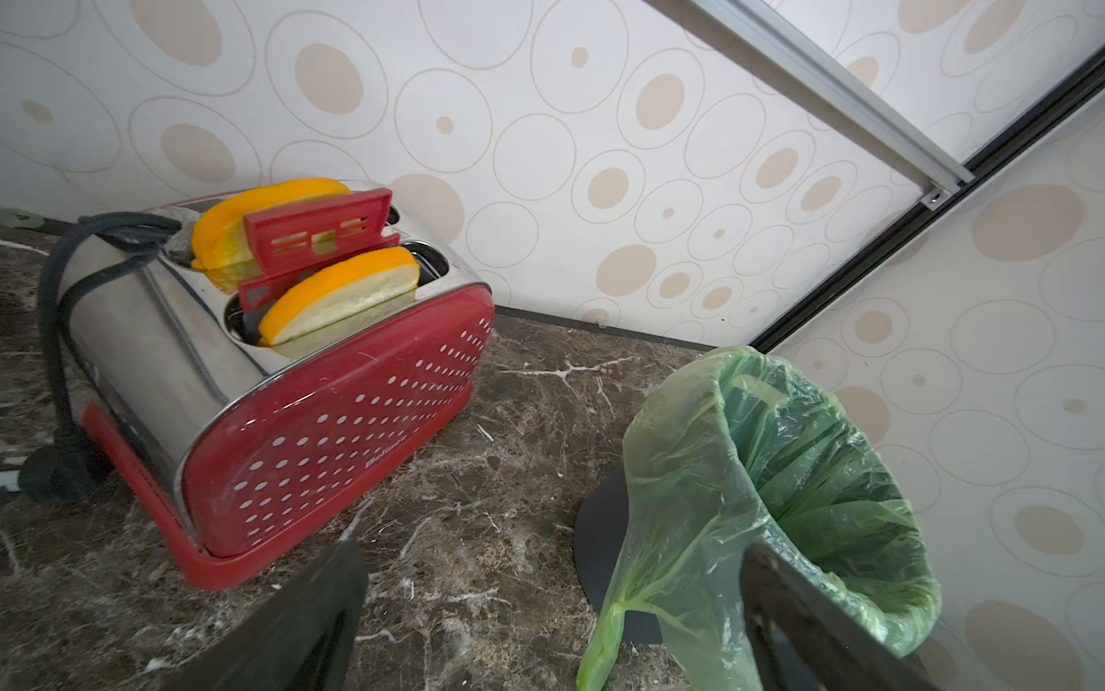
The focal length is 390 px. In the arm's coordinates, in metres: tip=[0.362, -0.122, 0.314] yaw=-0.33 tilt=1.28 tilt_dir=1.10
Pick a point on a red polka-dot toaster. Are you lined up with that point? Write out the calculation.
Red polka-dot toaster: at (247, 435)
Spot straight below the gripper: (373, 687)
Gap right in the picture ≈ -0.110 m
Gap up in the picture ≈ 0.077 m
Picture right, in the arm's axes = (cos(yaw), sin(yaw)) = (cos(-0.33), sin(-0.33)) = (0.946, -0.324)
Picture up, in the arm's axes = (-sin(yaw), cos(yaw)) = (0.324, 0.946)
Move = gap right * picture right + gap up * picture up = -0.110 * (0.946, -0.324) + 0.077 * (0.324, 0.946) = (-0.079, 0.108) m
New position = tip + move = (0.362, -0.122) + (-0.079, 0.108) = (0.283, -0.014) m
Length of the move = sqrt((-0.079)^2 + 0.108^2) = 0.134 m
Lined up (within 0.02 m)? 0.134 >= 0.02, so no
